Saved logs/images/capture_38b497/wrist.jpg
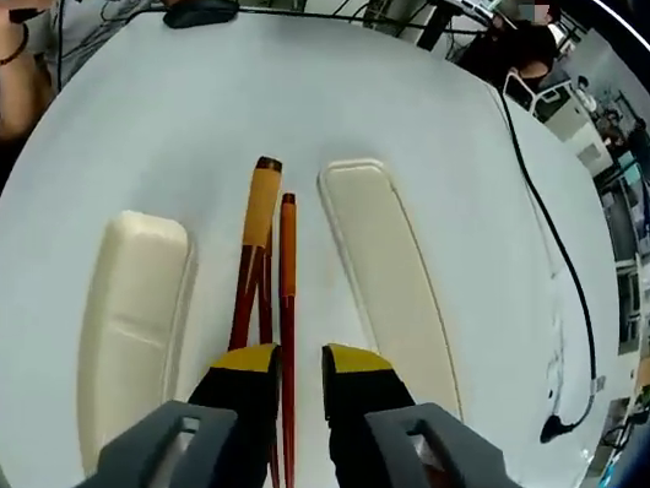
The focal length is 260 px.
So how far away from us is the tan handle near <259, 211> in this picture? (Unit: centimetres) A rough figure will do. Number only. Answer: 13
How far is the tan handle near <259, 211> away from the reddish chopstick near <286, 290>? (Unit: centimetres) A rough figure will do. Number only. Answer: 5
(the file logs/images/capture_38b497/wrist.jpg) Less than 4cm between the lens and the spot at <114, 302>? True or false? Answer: false
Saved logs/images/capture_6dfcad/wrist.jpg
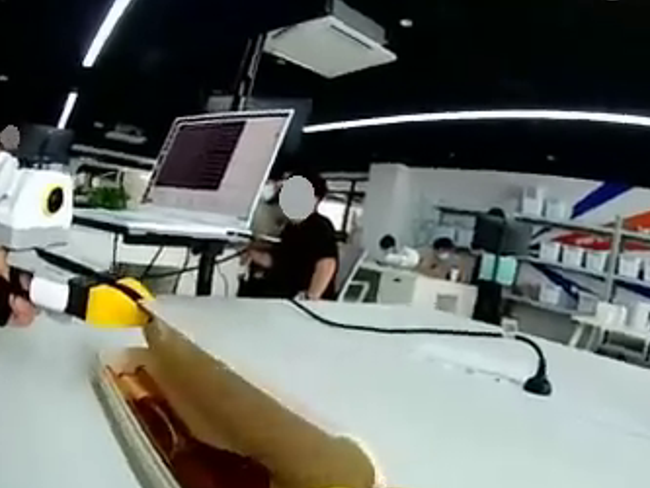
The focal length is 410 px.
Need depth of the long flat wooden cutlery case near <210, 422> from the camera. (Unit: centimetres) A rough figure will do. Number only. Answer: 21
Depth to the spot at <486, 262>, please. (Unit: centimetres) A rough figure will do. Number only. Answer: 381
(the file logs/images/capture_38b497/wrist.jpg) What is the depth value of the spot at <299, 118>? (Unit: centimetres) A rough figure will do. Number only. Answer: 18
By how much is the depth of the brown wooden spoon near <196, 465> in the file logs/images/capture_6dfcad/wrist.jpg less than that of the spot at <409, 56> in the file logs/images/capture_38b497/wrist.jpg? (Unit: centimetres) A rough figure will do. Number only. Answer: 9
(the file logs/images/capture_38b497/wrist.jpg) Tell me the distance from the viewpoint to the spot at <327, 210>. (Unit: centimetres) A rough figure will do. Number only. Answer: 16
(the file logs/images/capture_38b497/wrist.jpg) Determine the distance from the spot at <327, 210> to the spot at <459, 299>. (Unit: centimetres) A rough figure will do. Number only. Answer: 11
